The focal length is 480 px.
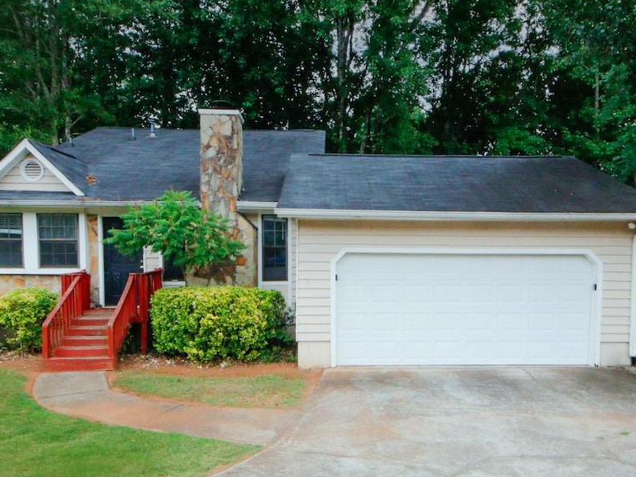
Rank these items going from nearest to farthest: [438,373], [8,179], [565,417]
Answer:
[565,417] → [438,373] → [8,179]

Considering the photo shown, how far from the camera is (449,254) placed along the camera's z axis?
815 cm

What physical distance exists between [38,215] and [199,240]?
13.5 ft

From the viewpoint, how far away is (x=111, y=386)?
22.9ft

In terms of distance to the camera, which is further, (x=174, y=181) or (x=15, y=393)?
(x=174, y=181)

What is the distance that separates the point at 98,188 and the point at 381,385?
729cm

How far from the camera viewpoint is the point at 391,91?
1766 cm

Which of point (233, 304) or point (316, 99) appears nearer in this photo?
point (233, 304)

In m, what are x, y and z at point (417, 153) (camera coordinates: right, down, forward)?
(3.82, -3.24, 18.45)

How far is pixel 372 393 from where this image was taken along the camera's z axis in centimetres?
668

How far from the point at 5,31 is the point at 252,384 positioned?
50.2 feet

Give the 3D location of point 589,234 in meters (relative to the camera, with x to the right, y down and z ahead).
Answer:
(4.62, -0.07, 8.15)

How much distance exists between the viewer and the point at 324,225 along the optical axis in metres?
8.04

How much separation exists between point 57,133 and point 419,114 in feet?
42.2

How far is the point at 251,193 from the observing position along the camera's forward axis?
33.8ft

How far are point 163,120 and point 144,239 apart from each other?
44.9ft

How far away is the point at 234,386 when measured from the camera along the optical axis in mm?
6969

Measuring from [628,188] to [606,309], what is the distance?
244 cm

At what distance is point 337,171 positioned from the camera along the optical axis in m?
9.90

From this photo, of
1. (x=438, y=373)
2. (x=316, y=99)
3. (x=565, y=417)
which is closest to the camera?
(x=565, y=417)

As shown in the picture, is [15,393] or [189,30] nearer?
[15,393]

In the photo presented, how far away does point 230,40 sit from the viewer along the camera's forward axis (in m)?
19.0

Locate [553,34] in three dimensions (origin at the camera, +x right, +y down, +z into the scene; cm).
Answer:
(474, -411, 977)
